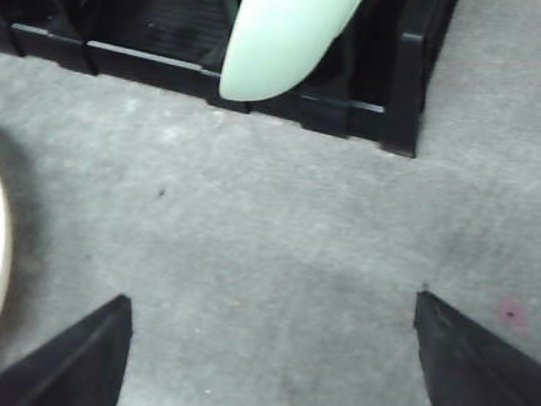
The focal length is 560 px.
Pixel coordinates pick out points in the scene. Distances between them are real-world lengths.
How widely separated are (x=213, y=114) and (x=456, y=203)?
0.407 feet

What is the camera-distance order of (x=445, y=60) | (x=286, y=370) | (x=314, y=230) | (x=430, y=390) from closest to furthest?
(x=430, y=390), (x=286, y=370), (x=314, y=230), (x=445, y=60)

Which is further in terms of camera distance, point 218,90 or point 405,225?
point 218,90

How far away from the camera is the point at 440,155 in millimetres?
250

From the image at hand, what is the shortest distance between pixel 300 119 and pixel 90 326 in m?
0.175

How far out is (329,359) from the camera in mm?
223

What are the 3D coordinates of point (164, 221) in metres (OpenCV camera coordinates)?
(-0.049, 0.009, 0.262)

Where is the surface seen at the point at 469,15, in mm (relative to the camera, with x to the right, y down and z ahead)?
(99, -94, 279)

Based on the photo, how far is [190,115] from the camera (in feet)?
0.933

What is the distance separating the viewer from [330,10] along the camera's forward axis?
157 mm

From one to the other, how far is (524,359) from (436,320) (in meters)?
0.019

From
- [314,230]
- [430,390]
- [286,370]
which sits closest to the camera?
[430,390]

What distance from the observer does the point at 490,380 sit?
0.297 feet

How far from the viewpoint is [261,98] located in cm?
20.1

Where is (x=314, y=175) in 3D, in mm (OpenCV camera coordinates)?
(20, -13, 257)

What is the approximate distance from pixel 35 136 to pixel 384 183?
0.597ft

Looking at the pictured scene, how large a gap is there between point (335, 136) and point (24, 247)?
156mm

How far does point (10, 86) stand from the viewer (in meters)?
0.315

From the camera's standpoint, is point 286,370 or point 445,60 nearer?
point 286,370

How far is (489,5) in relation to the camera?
0.914 feet

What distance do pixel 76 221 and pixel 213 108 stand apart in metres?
0.086

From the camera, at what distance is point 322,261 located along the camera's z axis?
23.9 cm

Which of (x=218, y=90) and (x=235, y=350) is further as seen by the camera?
(x=218, y=90)
